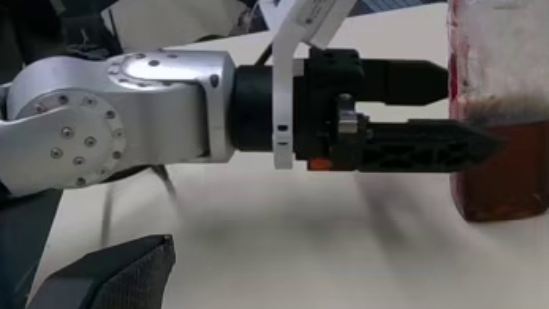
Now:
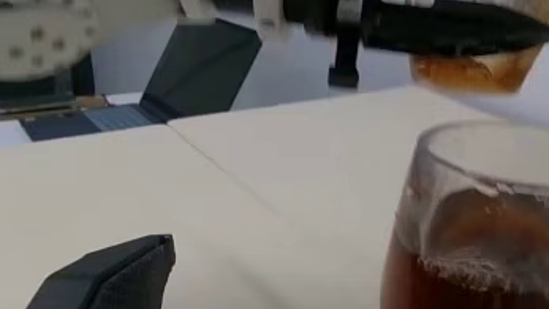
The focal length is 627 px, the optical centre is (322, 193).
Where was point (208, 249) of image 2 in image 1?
hidden
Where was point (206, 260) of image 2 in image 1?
hidden
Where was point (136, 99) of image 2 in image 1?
out of view
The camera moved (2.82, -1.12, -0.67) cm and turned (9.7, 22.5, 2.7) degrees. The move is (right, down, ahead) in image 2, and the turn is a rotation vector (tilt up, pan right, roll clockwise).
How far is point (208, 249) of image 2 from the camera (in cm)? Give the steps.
Same point in image 1: hidden, so can't triangulate
Depth by eye ~ 46.9 cm
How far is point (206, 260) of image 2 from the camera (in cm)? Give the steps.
Same point in image 1: hidden, so can't triangulate
Depth by eye ~ 45.4 cm
